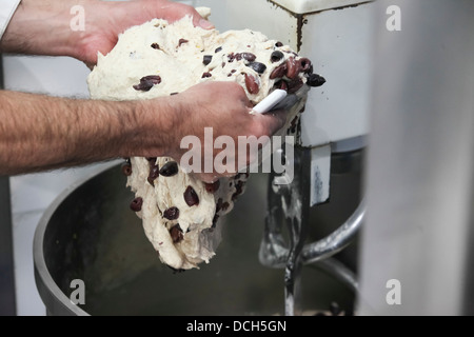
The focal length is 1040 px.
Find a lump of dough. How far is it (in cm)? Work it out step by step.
Location: (176, 72)
Endpoints: (170, 265), (203, 30)
Span in the image = sqrt((203 - 170)^2 + (265 - 30)^2) = 237 px
True span: about 20.0 cm
Depth = focal length * true span / span in the image = 1040 * 20.0 / 237 = 87.8 cm
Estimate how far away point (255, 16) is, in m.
0.920
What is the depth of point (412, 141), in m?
0.543
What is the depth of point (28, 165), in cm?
77.7
